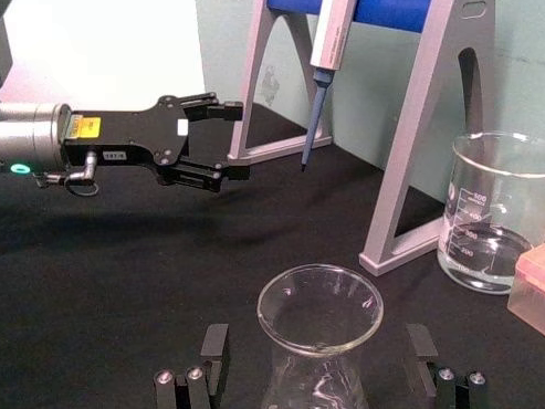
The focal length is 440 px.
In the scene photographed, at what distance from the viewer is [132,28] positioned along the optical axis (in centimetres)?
96.0

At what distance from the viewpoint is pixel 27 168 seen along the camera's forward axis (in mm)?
354

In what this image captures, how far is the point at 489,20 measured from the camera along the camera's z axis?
1.074 ft

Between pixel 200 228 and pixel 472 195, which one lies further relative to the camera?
pixel 200 228

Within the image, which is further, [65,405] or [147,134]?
[147,134]

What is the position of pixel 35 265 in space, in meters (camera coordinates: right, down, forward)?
(-0.223, 0.058, 0.423)

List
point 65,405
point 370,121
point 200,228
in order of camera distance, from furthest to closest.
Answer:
point 370,121 > point 200,228 > point 65,405

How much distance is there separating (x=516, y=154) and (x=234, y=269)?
0.890 ft

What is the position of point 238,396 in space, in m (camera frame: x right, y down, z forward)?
(-0.023, 0.128, 0.292)

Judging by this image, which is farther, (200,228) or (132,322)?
(200,228)

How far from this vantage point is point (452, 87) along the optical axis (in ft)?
1.453

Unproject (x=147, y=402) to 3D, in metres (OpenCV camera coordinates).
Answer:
(-0.082, 0.130, 0.291)

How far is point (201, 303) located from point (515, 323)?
25.5cm

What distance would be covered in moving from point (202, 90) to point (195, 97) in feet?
2.361

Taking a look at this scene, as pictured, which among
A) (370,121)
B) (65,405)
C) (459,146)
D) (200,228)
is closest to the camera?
(65,405)

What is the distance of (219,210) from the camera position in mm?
500

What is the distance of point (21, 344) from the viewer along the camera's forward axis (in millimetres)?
339

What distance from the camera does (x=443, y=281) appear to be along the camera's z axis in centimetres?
38.2

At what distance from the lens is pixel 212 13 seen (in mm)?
921

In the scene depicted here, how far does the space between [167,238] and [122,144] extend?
0.131 m

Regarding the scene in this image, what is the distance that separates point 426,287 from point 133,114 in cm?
29.4

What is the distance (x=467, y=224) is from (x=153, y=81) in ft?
2.851

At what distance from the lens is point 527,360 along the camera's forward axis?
0.304 metres
